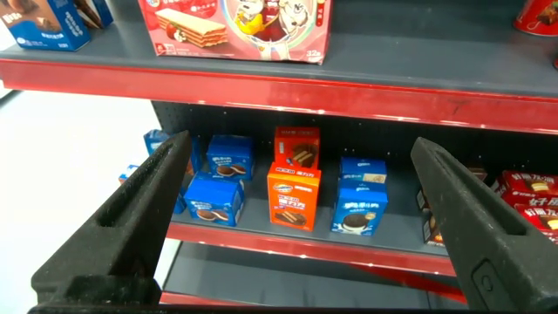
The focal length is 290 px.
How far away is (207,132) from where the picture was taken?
887 mm

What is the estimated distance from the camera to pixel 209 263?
3.434 feet

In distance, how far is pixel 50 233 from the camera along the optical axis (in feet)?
3.587

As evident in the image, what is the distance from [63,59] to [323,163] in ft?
2.023

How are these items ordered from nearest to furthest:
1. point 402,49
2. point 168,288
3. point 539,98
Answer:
point 539,98, point 402,49, point 168,288

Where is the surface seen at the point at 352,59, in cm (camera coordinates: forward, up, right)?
(37.7, 13.6, 9.8)

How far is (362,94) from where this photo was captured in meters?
0.347

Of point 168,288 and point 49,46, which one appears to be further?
point 168,288

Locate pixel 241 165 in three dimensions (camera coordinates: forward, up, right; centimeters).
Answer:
(72.9, -0.7, -9.4)

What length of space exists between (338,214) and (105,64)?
0.504m

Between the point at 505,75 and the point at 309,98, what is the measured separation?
244mm

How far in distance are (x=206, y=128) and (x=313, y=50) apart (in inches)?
23.39

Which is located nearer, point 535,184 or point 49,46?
point 49,46

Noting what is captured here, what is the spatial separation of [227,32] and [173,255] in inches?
36.90

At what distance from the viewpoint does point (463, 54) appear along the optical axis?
0.388 m

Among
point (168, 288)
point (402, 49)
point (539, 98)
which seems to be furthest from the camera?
point (168, 288)

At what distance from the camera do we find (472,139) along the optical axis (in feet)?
2.499

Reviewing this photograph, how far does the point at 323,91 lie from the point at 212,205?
1.283ft

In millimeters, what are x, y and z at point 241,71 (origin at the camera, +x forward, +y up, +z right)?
(358, 115, -46)

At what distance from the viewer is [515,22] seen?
1.450 feet

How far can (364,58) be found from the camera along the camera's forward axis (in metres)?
0.381

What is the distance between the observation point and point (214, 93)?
368 millimetres
